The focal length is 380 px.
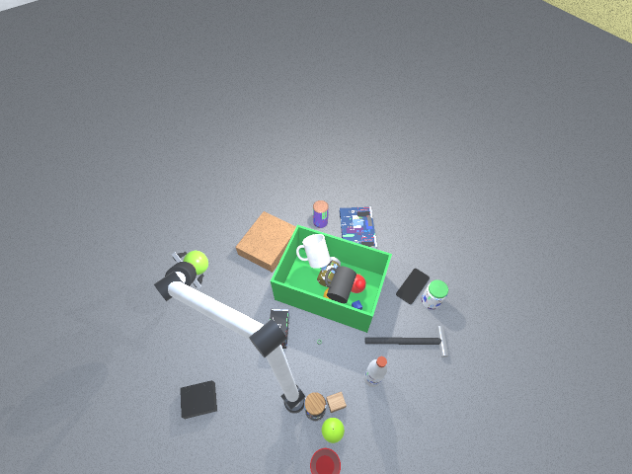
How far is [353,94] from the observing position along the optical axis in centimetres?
216.7

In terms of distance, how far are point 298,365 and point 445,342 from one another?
542mm

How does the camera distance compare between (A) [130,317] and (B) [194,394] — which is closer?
(B) [194,394]

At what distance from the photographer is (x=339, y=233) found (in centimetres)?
166.2

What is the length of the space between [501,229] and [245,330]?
1321 millimetres

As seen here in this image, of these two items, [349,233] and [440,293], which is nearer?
[440,293]

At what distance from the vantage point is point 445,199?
175.9 cm

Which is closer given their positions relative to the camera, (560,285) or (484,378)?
(484,378)

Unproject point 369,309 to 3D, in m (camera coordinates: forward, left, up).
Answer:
(1.471, -0.209, -0.282)

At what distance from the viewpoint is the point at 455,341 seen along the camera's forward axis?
4.617 feet

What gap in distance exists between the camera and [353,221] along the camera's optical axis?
166.4cm

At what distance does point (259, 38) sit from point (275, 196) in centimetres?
132.1

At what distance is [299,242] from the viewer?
1.572 metres

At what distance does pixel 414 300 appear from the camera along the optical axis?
148.6cm

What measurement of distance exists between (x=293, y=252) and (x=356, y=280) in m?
0.283

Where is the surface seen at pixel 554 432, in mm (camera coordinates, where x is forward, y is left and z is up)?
(1246, -784, -641)

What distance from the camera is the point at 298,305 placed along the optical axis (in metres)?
1.452
